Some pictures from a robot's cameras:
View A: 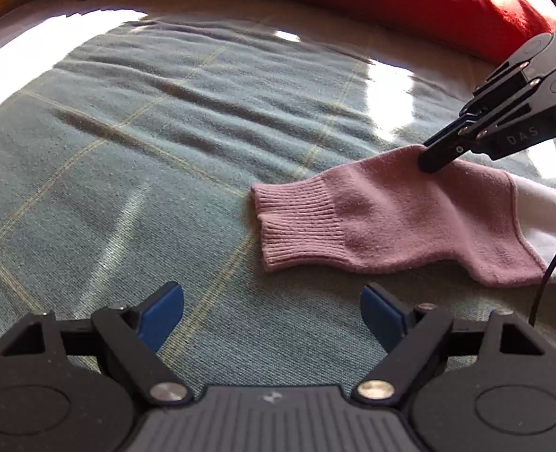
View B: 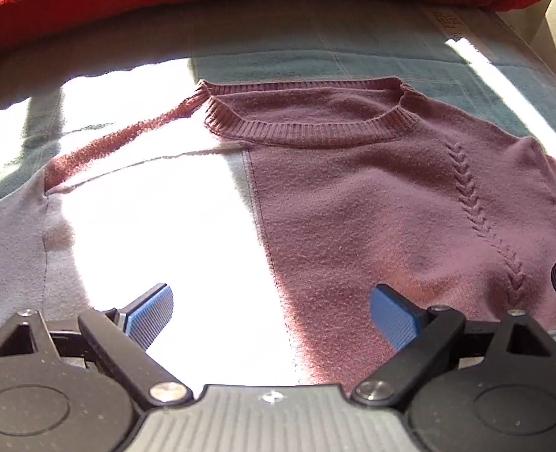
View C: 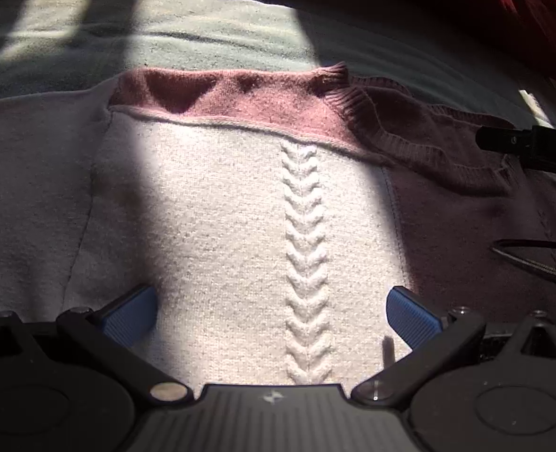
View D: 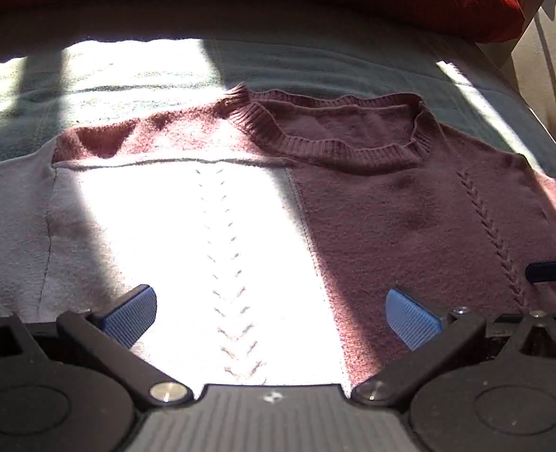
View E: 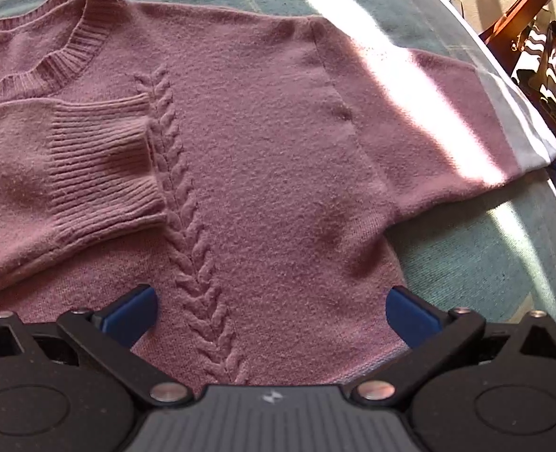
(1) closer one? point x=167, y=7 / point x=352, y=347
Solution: point x=352, y=347
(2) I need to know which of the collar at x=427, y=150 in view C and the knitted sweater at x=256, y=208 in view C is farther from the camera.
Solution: the collar
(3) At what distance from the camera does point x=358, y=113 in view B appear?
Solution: 0.303 m
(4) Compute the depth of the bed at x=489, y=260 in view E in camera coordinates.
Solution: 0.227 m
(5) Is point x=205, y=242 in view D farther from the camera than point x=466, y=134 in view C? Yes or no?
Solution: no
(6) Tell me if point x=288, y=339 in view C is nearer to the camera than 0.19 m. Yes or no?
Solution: yes
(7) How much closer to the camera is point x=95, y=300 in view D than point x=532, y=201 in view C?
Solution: 0.091 m
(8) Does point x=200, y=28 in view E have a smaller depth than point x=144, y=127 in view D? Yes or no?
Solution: yes
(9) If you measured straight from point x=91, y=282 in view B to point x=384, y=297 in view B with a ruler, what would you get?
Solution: 0.187 m
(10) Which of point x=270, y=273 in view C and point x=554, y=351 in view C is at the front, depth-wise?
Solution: point x=554, y=351 in view C
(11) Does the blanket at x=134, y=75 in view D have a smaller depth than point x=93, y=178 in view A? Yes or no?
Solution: no
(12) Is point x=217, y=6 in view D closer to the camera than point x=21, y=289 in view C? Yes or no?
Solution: no
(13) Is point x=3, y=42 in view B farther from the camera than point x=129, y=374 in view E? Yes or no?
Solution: yes
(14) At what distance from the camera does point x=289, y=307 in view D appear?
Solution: 0.195 m
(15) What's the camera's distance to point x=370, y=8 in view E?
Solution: 0.282 m
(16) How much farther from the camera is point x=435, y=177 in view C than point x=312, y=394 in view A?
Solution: 0.157 m
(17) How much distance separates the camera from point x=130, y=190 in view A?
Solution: 0.233 m
